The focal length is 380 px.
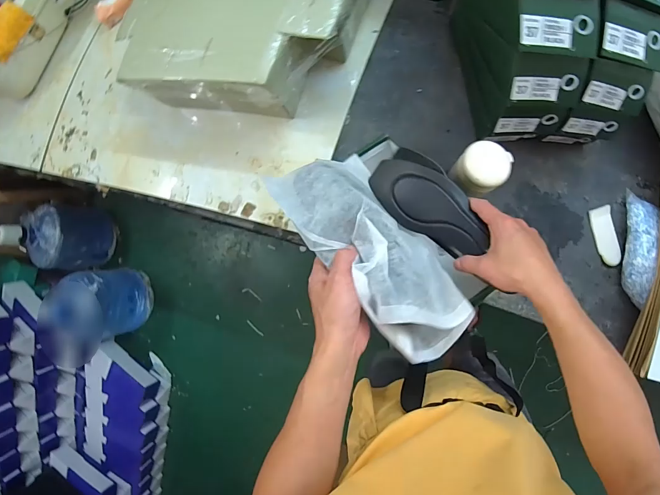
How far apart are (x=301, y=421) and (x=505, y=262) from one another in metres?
0.280

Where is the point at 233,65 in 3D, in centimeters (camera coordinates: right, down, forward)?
(-15.5, -28.3, 53.1)

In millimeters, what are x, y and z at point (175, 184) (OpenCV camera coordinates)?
(-324, -139, 750)

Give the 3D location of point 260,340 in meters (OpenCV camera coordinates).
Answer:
(-0.282, 0.361, 1.475)

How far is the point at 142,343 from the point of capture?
1567 mm

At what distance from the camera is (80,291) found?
1.210 metres

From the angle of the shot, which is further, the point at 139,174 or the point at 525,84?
the point at 139,174

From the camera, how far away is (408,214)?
487mm

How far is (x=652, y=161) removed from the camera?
2.018 ft

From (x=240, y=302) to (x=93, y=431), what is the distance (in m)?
0.936

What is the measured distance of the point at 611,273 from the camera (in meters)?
0.620

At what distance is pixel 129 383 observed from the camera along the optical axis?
130.7 cm

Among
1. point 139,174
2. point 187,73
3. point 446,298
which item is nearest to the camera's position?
point 446,298

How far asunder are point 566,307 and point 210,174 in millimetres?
664

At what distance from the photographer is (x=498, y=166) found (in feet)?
1.662

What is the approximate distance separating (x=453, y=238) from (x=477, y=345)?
302 millimetres

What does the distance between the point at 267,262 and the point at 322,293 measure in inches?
42.46

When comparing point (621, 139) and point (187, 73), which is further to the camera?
point (621, 139)

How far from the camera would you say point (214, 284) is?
5.026ft

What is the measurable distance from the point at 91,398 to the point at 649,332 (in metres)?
1.918

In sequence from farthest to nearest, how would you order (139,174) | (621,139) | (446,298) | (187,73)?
1. (139,174)
2. (621,139)
3. (187,73)
4. (446,298)

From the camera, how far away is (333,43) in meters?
0.603

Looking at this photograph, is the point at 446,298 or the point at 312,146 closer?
the point at 446,298
